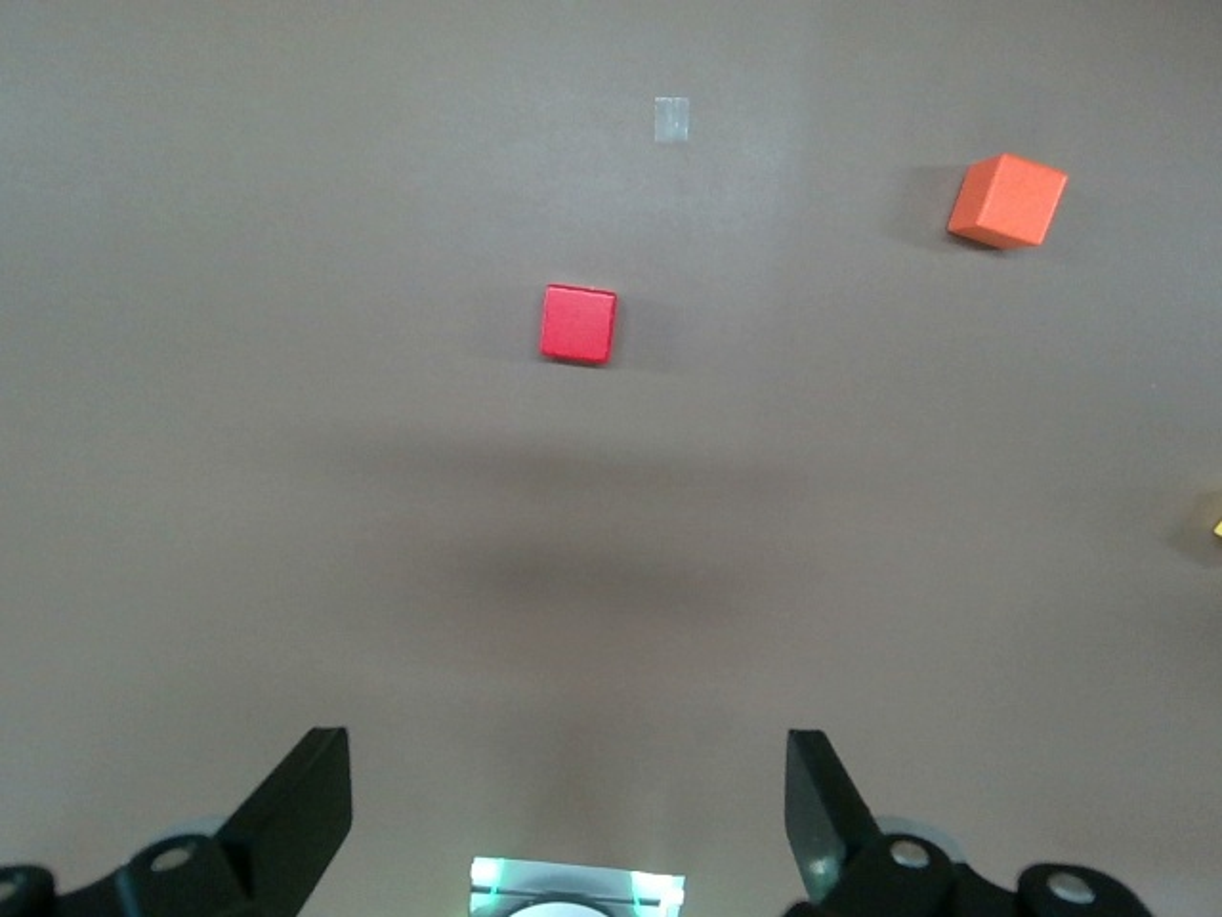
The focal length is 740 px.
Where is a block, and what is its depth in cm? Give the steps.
Pixel: (1007, 201)
Opposite edges: (963, 187), (1053, 217)
Size in the image = sqrt((1053 - 963)^2 + (217 - 187)^2) = 95 px
Actual size: about 6.3 cm
Distance from the camera = focal length * actual size / size in the image = 740 * 6.3 / 95 = 49.1 cm
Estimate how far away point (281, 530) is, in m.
0.599
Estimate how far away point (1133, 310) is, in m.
0.564
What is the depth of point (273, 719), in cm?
64.1
